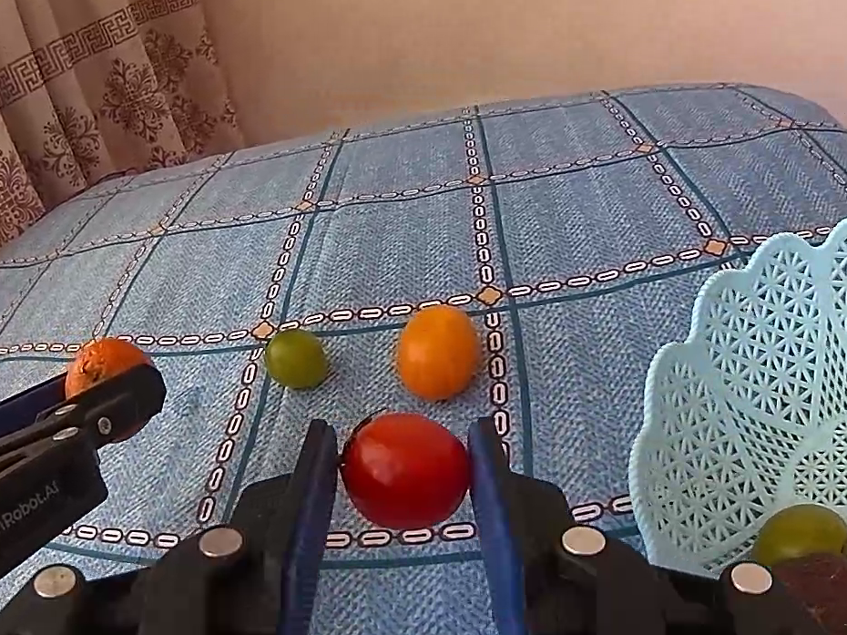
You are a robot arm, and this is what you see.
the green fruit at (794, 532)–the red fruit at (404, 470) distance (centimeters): 12.5
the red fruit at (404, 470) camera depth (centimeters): 10.9
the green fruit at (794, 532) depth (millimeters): 127
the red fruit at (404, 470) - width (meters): 0.026
